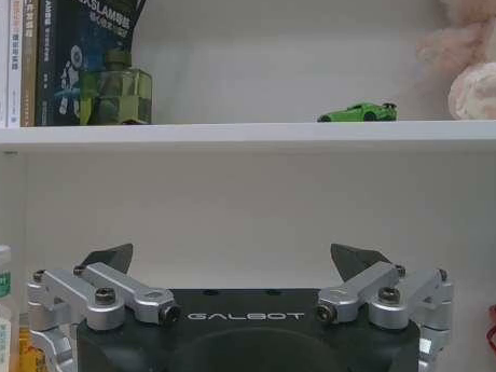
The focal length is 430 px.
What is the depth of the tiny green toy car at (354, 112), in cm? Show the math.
Actual span ~ 6.6 cm
Edges: (330, 112), (396, 112)
Apparent span = 396 - 330 = 66 px
Distance = focal length * actual span / apparent span = 430 * 6.6 / 66 = 43.0 cm
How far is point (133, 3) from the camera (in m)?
0.691
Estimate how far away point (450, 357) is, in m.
0.595
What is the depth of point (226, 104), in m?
0.669
